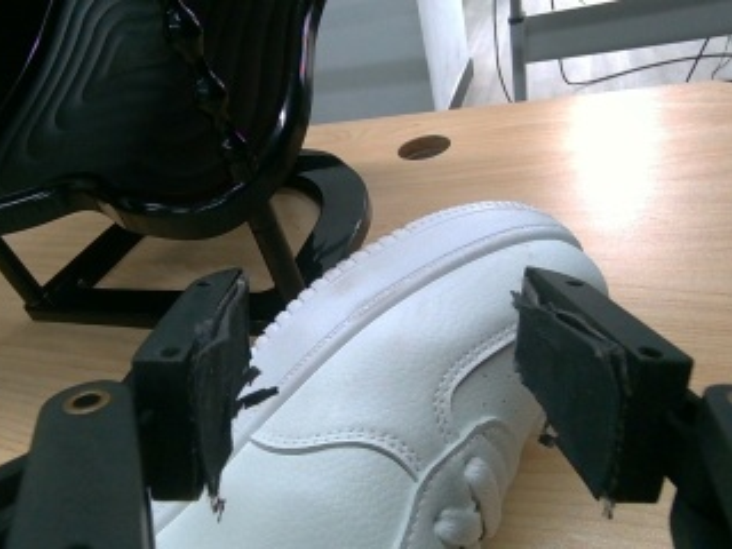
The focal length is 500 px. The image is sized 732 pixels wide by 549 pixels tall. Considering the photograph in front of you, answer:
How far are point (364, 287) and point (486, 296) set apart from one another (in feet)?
0.120

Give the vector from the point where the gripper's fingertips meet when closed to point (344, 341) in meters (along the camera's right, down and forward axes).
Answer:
(-0.009, 0.013, 0.033)

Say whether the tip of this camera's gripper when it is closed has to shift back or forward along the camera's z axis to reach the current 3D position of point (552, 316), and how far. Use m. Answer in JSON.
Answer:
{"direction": "back", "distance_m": 0.025}

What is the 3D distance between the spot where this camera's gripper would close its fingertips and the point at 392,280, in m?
0.043

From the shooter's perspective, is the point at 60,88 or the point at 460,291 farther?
the point at 60,88

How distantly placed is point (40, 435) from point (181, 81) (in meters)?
0.297

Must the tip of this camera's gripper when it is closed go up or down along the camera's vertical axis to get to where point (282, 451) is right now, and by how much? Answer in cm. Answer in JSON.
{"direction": "down", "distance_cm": 4.1}

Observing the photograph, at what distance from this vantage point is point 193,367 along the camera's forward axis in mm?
71

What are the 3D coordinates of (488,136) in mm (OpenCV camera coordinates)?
(109, -124, 452)

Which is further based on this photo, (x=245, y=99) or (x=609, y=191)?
(x=609, y=191)

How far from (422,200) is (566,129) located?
144mm

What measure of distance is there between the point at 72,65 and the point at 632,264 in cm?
41.5

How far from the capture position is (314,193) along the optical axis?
43.6 centimetres

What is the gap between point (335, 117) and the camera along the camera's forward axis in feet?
6.287

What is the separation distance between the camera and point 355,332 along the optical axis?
147mm

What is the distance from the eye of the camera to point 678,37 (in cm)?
149.4

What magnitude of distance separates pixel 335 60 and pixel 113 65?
5.097 ft

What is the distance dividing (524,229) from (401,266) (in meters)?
0.045

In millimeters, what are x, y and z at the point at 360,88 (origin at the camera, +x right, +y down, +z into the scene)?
(-23, -680, 1812)

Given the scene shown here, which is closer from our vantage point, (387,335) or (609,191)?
(387,335)

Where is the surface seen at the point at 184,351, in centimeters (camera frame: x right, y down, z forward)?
(-2.7, 1.1, 7.2)

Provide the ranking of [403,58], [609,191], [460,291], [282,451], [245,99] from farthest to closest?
[403,58] > [609,191] > [245,99] > [460,291] > [282,451]

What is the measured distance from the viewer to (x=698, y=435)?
66 millimetres

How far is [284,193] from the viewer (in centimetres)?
46.0

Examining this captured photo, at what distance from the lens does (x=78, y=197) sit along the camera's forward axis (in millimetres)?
292

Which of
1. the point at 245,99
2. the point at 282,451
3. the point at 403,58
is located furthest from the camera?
the point at 403,58

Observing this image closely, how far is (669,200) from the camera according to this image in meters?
0.326
